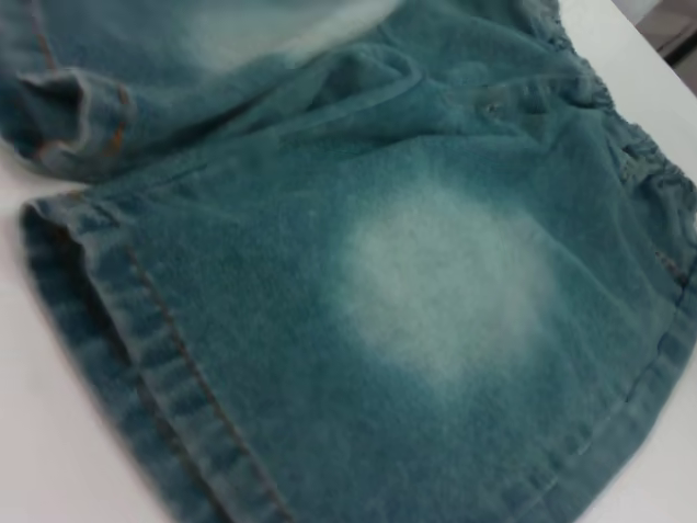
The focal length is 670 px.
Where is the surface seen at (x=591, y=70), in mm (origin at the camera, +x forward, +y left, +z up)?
(541, -193, 152)

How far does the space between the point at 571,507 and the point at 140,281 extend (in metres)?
0.193

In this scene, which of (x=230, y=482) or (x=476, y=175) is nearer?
(x=230, y=482)

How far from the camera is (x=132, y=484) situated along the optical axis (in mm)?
188

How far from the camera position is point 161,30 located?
0.303 meters

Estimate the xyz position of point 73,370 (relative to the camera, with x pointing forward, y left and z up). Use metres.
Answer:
(0.198, 0.081, -0.032)

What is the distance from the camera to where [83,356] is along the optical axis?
0.199 metres

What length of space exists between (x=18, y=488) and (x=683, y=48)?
179.9cm

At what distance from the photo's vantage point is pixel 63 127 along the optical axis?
23.9 cm

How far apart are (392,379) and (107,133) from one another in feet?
0.442

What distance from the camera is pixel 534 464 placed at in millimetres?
276

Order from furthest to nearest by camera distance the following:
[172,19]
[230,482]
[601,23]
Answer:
[601,23] > [172,19] > [230,482]

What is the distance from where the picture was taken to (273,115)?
28.7 cm

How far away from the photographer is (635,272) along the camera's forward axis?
0.414 metres

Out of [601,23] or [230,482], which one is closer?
[230,482]

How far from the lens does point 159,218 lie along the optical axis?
0.754 feet

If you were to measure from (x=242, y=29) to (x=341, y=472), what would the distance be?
226 millimetres

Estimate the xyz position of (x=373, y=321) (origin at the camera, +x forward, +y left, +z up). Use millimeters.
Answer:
(266, -10, -24)

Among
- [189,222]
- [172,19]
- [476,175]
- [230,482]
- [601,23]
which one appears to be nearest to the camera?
[230,482]

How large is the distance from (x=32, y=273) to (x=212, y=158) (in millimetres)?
81

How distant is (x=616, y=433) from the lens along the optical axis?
32.1 cm
